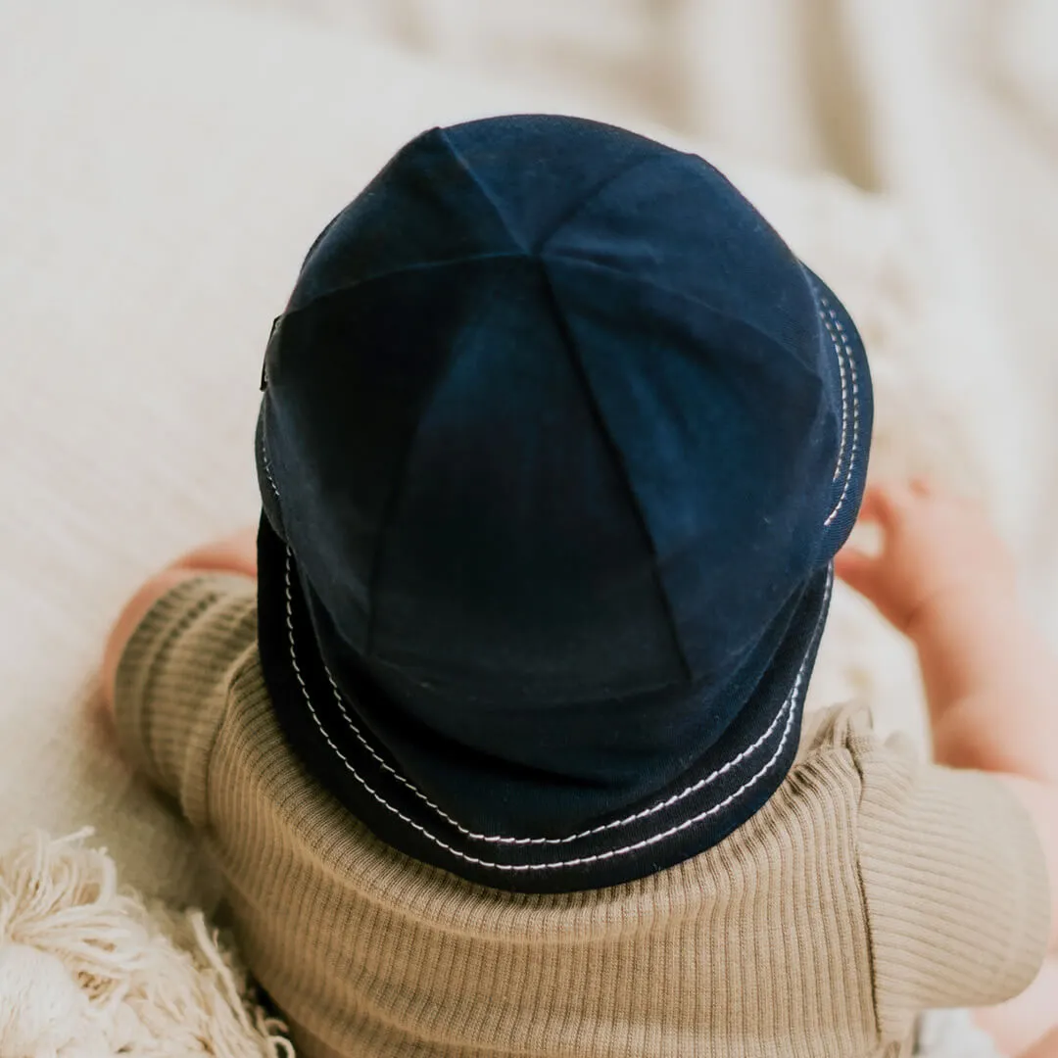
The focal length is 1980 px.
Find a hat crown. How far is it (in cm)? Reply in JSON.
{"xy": [550, 417], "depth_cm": 46.5}
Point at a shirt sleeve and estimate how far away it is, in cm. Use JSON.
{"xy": [944, 884], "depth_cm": 60.9}
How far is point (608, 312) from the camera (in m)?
0.473
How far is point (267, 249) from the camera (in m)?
0.831
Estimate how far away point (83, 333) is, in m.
0.782
